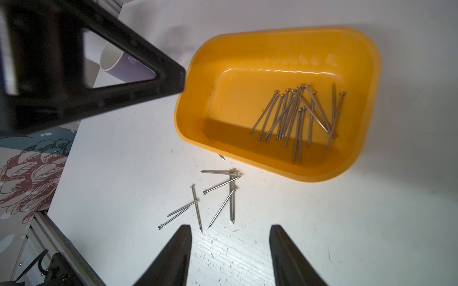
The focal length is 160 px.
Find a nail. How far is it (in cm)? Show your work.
Location: (275, 92)
Endpoints: (252, 132), (277, 91)
Size in the image = sqrt((277 - 252)^2 + (132 - 91)^2) = 48 px
True size: about 7.2 cm
Depth = focal length * true size / size in the image = 160 * 7.2 / 48 = 24.0 cm
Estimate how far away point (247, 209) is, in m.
0.239
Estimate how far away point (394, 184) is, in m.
0.179
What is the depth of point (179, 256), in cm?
7.6
